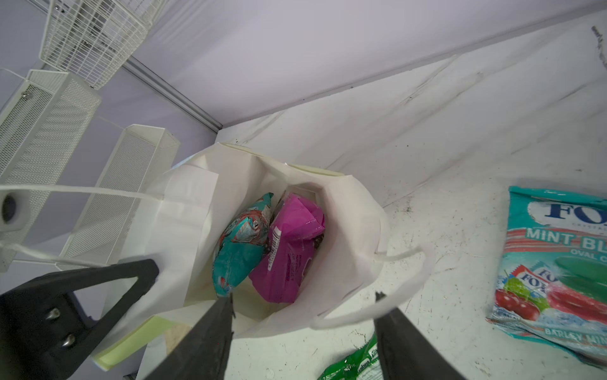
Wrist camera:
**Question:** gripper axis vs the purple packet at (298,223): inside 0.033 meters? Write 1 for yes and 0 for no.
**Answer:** 0

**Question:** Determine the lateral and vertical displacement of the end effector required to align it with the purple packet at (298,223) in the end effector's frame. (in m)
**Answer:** 0.003 meters to the left and 0.069 meters down

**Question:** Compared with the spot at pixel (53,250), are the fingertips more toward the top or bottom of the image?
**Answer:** bottom

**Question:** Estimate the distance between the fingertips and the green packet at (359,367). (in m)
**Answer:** 0.254 meters

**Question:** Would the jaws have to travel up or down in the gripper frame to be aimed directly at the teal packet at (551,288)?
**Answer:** down

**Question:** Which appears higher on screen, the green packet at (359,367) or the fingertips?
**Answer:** the fingertips

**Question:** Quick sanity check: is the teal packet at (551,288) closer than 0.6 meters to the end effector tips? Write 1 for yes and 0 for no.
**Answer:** 1

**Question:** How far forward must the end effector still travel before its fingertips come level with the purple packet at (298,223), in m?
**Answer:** 0.154 meters

